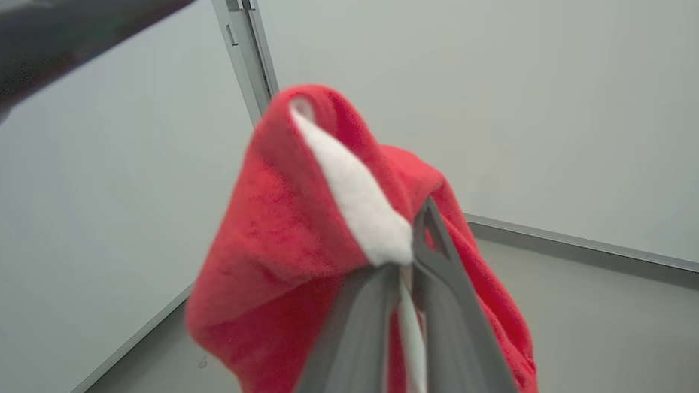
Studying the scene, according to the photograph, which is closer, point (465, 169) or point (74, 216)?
point (74, 216)

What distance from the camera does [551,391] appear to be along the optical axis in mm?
511

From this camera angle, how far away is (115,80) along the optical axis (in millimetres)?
518

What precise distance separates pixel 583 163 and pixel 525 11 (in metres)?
0.253

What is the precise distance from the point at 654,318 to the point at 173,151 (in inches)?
32.70

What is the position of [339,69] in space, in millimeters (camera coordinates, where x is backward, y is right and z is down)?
(-680, -17, -237)

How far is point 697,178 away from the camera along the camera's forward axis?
1.534 feet

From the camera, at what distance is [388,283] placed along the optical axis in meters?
0.081

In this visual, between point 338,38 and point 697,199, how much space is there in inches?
24.83

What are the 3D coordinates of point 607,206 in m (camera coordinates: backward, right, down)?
(-0.561, 0.425, 0.018)

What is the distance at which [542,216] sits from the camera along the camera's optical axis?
2.079 feet

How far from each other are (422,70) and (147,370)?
679mm

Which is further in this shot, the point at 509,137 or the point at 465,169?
the point at 465,169

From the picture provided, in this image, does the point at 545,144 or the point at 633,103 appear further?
the point at 545,144

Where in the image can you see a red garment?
(273,219)

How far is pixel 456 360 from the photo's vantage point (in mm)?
61

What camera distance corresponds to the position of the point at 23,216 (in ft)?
1.548

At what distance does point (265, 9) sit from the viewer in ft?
2.258
